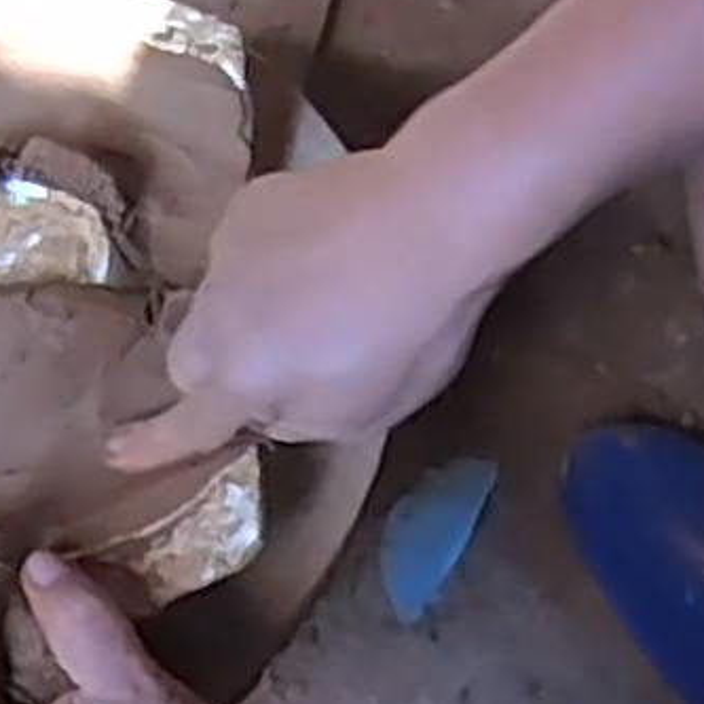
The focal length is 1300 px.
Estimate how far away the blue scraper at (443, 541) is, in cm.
83.2
